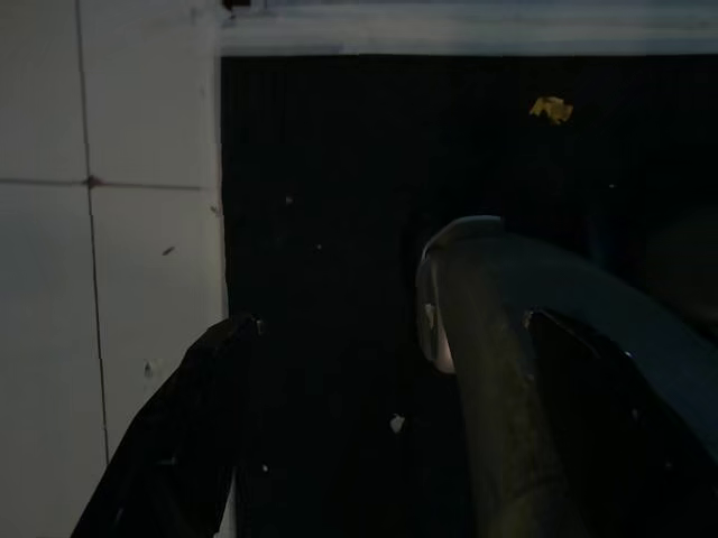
Query: How far into the scene is the point at column 365, row 202, counting from the camera? Measure in centimetres. A rough figure will do.
Result: 53
Query: depth from camera for the point at column 294, row 156
Measure in centimetres. A rough figure will do.
Result: 51
Query: Estimate depth: the point at column 423, row 63. Measure in centimetres. A rough figure will do.
Result: 49
